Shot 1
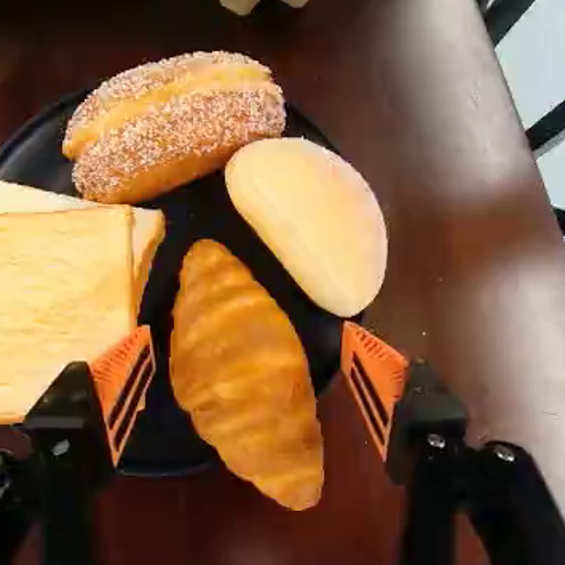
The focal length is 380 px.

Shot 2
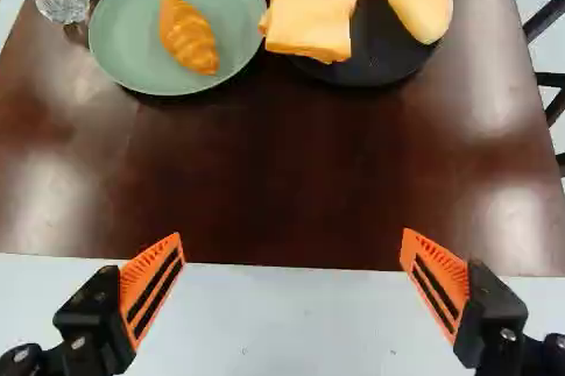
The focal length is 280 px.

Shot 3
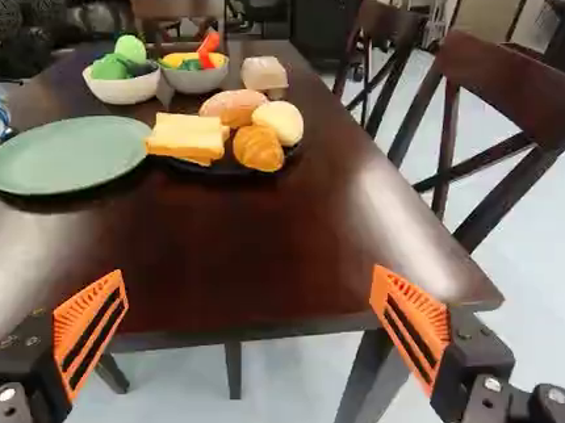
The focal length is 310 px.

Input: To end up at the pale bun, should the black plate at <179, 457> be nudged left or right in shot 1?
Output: Right
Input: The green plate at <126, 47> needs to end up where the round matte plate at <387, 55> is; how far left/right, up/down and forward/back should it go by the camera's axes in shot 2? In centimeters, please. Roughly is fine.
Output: 38 cm right, then 2 cm down, then 1 cm back
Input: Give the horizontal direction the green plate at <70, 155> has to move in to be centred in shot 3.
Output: Right
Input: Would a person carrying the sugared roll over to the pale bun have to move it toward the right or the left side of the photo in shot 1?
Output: Right
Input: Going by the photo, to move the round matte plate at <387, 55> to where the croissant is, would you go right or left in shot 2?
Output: Left
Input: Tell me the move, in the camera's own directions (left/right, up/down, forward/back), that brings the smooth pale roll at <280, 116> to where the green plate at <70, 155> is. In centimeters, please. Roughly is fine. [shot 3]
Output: 35 cm left, then 7 cm down, then 1 cm back
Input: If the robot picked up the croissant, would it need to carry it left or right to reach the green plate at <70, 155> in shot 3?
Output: Left
